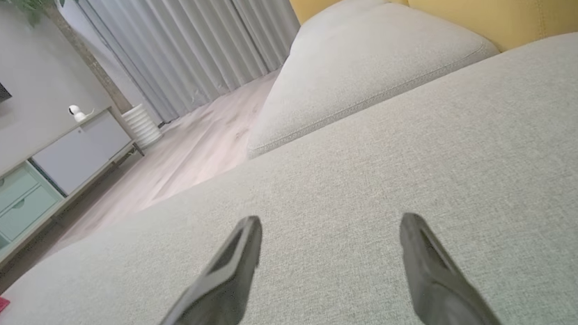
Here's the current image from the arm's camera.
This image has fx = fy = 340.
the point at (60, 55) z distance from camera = 3271 millimetres.
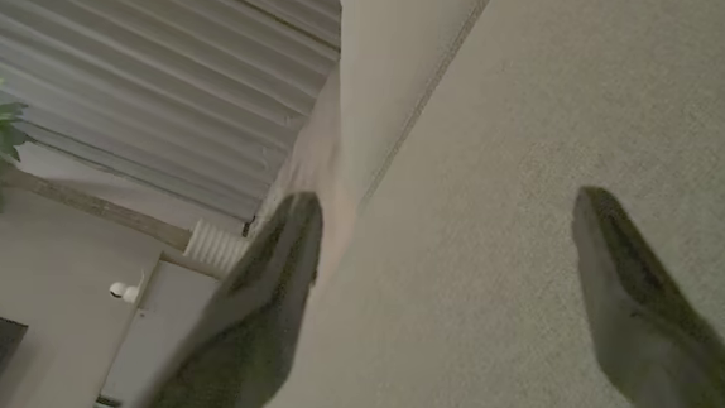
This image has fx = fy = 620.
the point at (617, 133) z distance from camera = 235 millimetres.
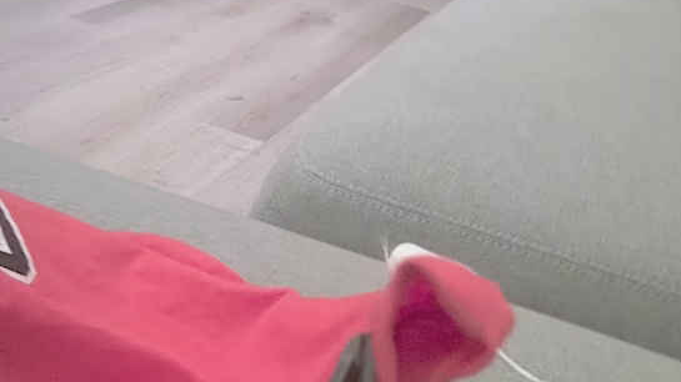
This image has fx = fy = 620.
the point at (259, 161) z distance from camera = 1182 millimetres.
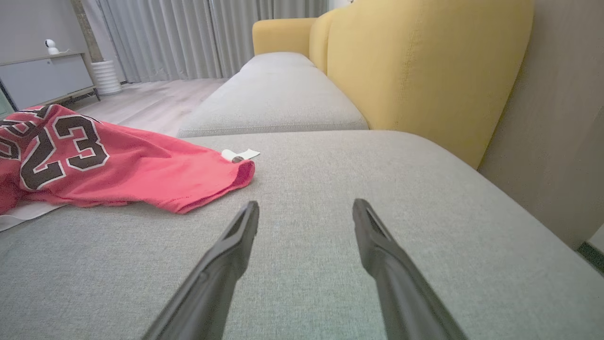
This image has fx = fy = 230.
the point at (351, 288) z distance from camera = 185 millimetres.
